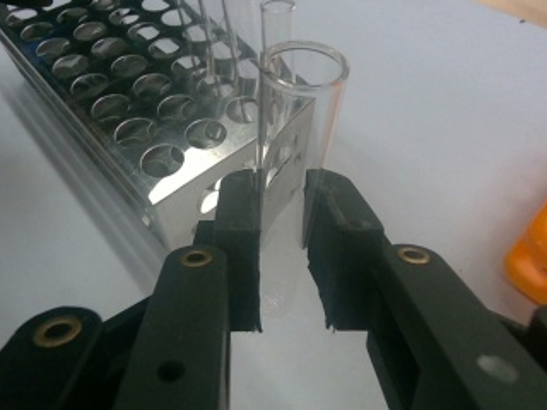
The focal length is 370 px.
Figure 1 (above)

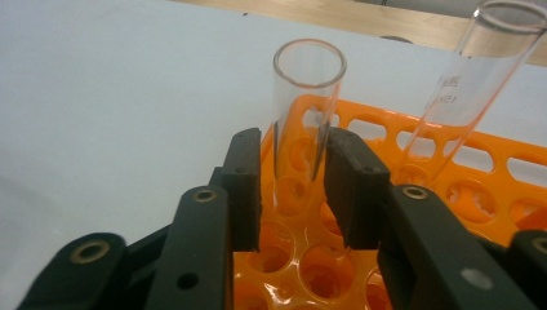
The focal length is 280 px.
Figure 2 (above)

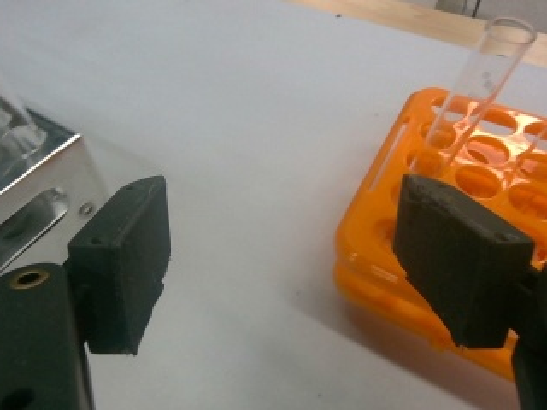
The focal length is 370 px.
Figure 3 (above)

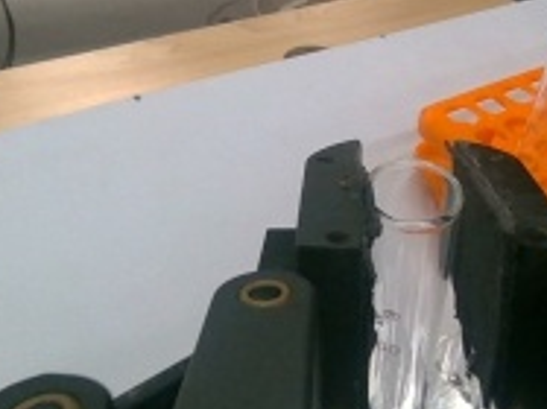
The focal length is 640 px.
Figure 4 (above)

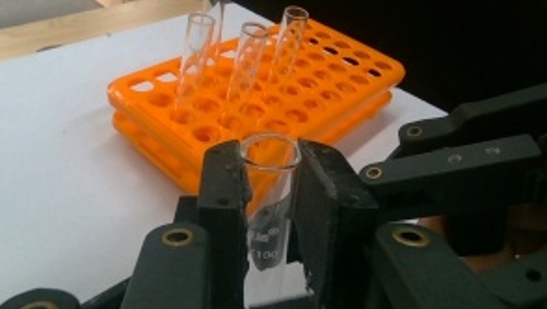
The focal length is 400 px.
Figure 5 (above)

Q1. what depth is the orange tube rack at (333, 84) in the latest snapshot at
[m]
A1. The depth is 0.330 m.

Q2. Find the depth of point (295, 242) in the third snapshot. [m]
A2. Its depth is about 0.203 m.

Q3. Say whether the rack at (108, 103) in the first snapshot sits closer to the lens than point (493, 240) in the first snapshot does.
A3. Yes

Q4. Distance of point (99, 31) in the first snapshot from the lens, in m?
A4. The camera is 0.212 m from point (99, 31) in the first snapshot.

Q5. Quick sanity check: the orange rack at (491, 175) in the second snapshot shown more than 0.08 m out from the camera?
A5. Yes

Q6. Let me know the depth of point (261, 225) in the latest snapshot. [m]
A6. 0.102 m.

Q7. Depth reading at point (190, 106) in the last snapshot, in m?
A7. It's about 0.264 m away.

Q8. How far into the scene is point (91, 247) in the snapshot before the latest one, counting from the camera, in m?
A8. Estimated at 0.317 m.

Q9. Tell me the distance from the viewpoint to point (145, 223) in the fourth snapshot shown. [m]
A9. Maybe 0.329 m.

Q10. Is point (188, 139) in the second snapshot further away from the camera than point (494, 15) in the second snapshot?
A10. Yes

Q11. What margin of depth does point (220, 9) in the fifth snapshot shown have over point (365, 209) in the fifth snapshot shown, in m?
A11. 0.182 m, approximately.

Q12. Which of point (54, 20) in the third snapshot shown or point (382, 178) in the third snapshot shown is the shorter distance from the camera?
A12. Point (382, 178) in the third snapshot shown, by the look of it.

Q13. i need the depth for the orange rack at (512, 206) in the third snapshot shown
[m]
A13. Somewhere near 0.161 m.

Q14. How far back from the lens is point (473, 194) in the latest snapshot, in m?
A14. 0.128 m from the camera.

